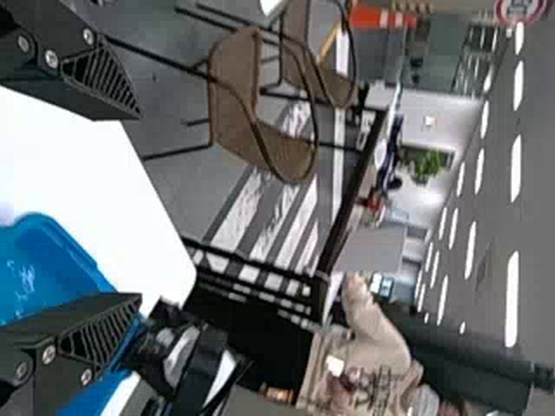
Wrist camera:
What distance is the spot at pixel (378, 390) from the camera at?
165.2 centimeters.
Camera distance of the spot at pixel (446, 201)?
961.8 centimeters.
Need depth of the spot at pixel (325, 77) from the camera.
210.0 centimeters.
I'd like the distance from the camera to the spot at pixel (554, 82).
526.4 centimeters.
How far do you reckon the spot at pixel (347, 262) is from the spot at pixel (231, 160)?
140.1 centimeters.
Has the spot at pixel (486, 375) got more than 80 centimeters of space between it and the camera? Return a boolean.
True
